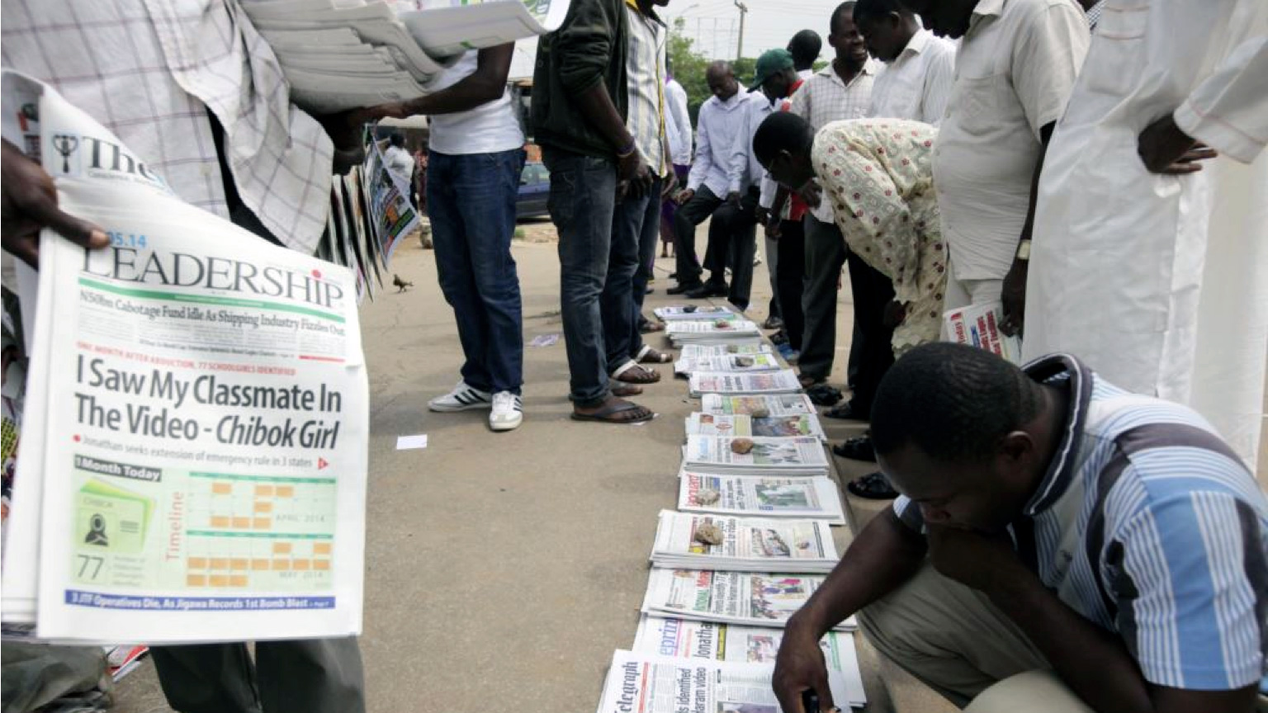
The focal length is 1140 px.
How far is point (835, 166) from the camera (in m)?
2.40
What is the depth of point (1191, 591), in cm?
118.3
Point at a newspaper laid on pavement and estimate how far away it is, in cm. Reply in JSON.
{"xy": [697, 687], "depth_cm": 164.1}
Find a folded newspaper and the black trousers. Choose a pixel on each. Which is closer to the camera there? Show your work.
Folded newspaper: at (740, 644), depth: about 176.2 cm
Black trousers: at (868, 330), depth: about 282.2 cm
Depths: 176.2 < 282.2
Answer: folded newspaper
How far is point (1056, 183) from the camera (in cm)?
175.2
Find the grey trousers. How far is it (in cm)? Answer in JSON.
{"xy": [264, 677], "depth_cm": 141.5}
